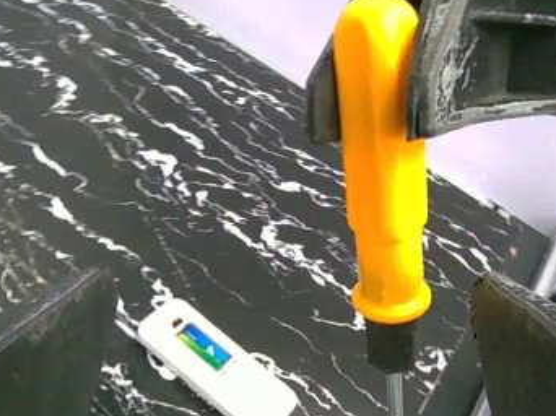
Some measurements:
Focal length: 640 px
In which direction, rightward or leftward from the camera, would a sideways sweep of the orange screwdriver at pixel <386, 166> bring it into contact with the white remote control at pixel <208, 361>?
leftward
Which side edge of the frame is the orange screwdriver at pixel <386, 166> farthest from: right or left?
left
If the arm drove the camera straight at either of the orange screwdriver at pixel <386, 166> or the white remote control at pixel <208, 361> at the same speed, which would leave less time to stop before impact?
the orange screwdriver
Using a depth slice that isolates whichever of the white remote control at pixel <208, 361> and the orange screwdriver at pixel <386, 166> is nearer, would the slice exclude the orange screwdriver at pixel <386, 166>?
no
